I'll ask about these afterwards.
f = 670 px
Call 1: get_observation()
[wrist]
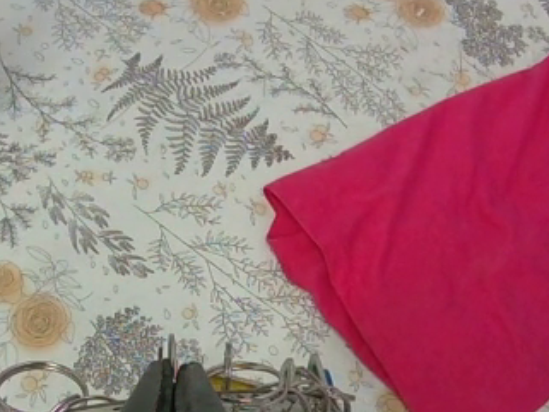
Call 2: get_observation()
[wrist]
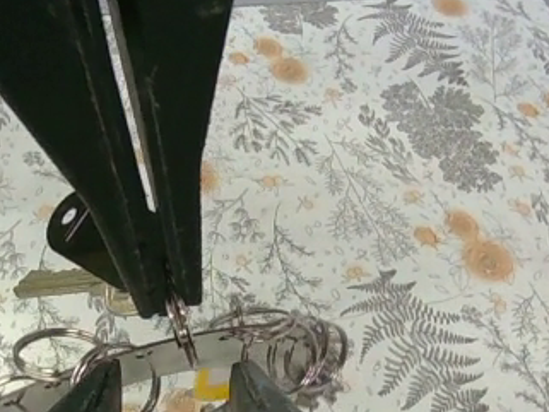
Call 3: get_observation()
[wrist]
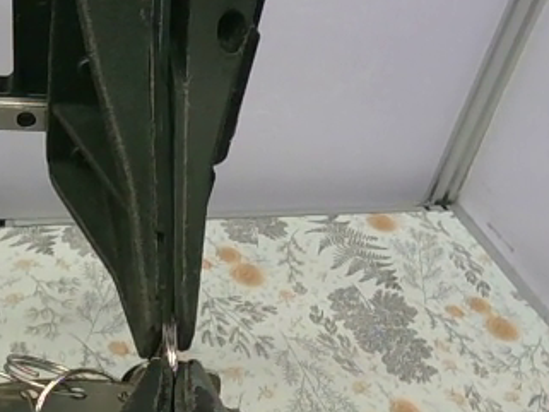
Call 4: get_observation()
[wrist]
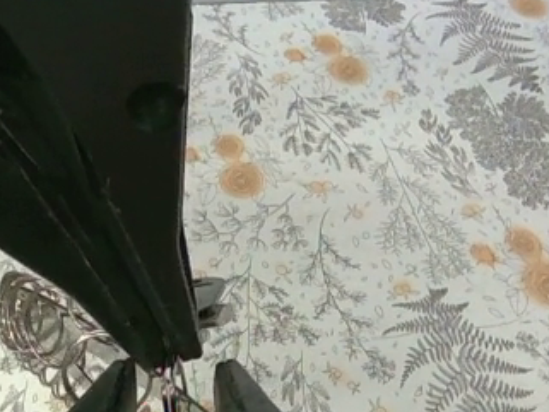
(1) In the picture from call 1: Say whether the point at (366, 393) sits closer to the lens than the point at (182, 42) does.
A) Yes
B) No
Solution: A
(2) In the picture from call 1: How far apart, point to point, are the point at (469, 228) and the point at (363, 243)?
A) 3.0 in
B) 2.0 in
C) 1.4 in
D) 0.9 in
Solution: A
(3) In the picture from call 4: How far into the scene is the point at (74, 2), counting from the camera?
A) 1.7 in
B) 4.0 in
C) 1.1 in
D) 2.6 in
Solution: D
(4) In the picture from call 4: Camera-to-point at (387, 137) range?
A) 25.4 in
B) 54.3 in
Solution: A
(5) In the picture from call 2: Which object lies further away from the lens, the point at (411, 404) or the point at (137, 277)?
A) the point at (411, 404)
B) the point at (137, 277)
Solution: A
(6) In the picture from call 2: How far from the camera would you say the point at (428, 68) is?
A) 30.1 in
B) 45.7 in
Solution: A
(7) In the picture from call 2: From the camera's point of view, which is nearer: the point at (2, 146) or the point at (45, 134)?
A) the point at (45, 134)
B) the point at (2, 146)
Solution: A
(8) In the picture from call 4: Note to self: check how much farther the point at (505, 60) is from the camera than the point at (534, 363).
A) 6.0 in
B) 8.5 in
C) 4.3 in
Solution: B
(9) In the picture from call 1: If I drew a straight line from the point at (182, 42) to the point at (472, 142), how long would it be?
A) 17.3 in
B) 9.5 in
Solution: B
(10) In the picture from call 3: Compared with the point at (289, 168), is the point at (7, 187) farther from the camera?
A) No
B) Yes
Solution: A
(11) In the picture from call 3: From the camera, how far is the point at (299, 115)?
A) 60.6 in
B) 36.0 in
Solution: B
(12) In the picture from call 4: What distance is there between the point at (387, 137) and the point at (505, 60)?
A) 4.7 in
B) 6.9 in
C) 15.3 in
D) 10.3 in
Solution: B
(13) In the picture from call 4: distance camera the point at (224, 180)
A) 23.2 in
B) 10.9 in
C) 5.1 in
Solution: A
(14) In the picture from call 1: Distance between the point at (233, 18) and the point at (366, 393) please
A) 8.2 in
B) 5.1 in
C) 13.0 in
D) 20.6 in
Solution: C
